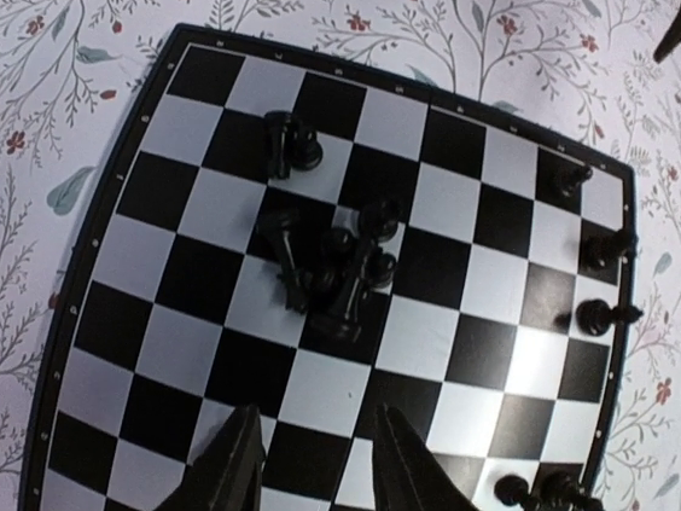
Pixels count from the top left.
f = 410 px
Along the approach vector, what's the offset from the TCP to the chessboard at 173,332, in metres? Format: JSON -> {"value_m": 0.06}
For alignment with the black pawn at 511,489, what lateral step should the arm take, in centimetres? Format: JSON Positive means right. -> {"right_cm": 9}
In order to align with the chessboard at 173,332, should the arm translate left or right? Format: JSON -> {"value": "left"}
